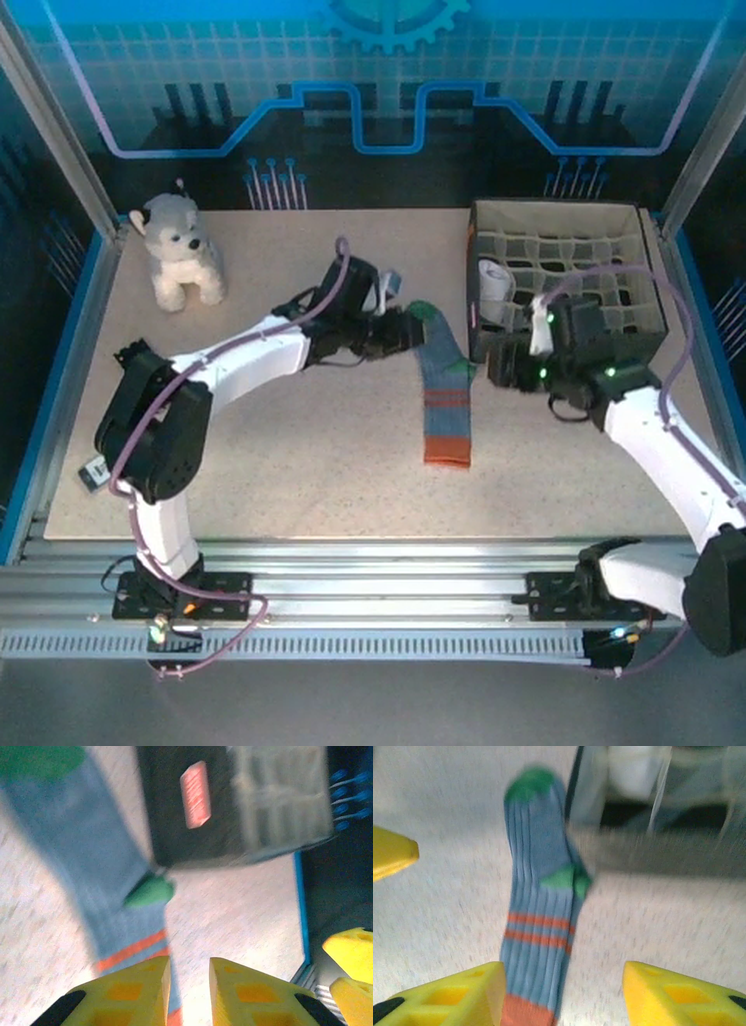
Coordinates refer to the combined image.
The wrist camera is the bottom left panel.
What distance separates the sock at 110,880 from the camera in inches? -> Depth: 8.0 inches.
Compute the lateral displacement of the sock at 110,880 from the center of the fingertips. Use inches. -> I'd say 2.8 inches left.
